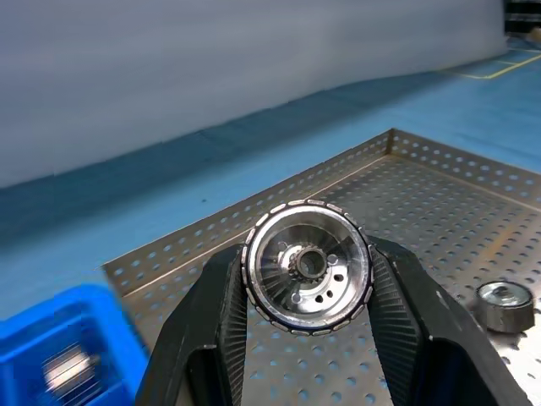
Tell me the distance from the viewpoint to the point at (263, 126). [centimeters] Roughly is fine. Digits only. 60
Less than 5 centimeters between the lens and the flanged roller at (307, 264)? no
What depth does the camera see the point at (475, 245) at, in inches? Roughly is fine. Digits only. 13
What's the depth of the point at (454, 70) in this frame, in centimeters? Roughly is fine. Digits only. 87
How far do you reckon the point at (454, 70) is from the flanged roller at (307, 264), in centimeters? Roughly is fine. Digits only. 99
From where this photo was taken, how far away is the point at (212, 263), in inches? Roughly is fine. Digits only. 3
